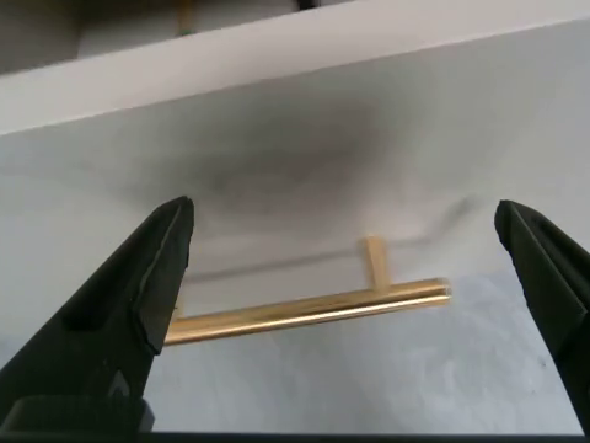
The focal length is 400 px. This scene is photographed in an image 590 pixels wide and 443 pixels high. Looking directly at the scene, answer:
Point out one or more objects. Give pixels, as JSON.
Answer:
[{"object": "handle", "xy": [307, 308]}]

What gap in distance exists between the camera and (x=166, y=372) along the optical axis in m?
0.685

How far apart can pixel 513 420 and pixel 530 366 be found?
7.9cm

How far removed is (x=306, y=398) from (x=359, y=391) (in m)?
0.082

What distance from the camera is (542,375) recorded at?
21.58 inches

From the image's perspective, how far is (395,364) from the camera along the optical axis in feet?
1.967

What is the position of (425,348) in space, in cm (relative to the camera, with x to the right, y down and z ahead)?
(19.9, 19.3, 59.7)

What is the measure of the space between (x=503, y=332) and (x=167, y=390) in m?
0.540

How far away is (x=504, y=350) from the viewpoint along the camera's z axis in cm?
57.1

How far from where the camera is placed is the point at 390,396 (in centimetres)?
58.6

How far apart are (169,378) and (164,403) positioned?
0.038m

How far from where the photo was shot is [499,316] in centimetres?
59.0

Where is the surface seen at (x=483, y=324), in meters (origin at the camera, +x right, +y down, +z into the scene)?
(0.287, 0.156, 0.591)

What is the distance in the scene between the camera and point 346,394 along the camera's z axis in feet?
1.973

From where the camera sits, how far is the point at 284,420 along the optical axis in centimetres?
60.9
